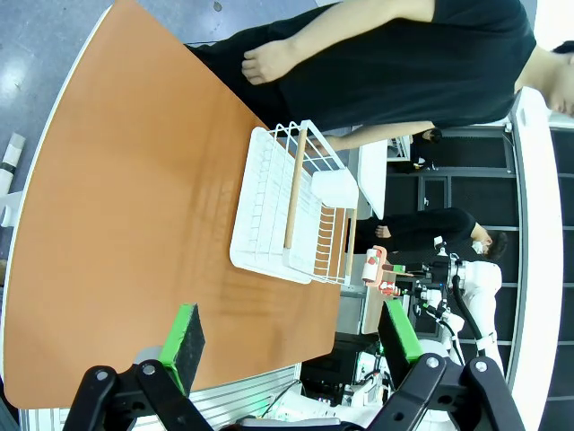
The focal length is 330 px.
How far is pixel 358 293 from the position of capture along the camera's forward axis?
209.5 cm

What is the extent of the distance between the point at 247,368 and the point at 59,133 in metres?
0.622

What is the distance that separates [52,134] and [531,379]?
4.095m

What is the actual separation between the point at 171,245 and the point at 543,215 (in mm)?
3926

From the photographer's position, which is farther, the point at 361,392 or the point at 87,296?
the point at 361,392

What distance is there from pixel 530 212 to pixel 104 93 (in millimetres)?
3989

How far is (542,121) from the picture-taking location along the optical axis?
121.21 inches

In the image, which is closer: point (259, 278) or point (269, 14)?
point (259, 278)

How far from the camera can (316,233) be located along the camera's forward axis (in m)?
1.047

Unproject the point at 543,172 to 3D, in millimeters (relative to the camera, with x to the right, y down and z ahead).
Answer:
(3042, -563, 2980)

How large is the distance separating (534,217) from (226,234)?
3726 millimetres

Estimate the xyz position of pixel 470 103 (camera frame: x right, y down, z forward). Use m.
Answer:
(0.439, -0.278, 0.658)

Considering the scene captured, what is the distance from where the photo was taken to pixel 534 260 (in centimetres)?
284.3

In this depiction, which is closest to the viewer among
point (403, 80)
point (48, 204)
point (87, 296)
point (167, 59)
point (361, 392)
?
point (48, 204)

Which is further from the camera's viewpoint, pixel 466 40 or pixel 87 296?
pixel 466 40

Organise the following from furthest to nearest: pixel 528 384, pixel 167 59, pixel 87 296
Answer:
pixel 528 384 → pixel 167 59 → pixel 87 296

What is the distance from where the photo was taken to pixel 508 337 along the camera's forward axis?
9.600 ft

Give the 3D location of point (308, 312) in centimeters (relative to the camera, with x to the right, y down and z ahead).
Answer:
(6.8, 29.5, 101.0)

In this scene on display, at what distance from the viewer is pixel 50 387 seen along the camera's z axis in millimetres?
290

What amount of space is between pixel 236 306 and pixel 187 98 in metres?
0.423

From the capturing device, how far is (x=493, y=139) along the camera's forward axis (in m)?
3.583

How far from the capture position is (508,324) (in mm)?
2956

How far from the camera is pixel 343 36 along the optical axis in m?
0.578
